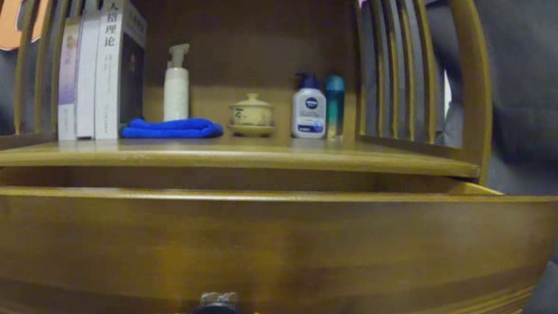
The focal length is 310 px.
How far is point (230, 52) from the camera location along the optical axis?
0.595m

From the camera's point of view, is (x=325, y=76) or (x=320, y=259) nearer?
(x=320, y=259)

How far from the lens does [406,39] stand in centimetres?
43.4

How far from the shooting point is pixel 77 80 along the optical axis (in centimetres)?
39.6

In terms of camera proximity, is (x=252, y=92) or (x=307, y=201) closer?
(x=307, y=201)

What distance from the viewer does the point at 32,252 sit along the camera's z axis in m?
0.124

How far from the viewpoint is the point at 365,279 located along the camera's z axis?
0.161 m

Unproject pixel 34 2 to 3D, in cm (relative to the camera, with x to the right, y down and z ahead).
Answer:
(-36.0, -31.3, 30.8)

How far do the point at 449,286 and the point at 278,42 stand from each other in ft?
1.931

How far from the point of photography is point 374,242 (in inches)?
6.28

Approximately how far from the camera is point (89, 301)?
131mm

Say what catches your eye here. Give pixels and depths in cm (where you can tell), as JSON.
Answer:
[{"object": "drawer", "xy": [213, 258], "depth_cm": 14.4}, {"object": "teal bottle", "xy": [335, 101], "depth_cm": 60.8}, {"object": "countertop", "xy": [222, 156]}, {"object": "folded blue cloth", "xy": [171, 128], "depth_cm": 46.4}, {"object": "white pump bottle", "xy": [176, 84], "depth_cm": 53.1}, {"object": "small lidded pot", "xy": [252, 114], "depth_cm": 53.8}]

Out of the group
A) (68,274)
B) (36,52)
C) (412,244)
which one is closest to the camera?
(68,274)

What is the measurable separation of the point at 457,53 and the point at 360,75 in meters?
0.498

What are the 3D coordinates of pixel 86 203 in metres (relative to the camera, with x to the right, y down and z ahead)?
(-0.095, 0.025, 0.130)

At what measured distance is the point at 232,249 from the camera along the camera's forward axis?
0.145 metres

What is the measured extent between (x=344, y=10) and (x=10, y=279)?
2.541 feet

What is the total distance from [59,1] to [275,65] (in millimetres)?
450
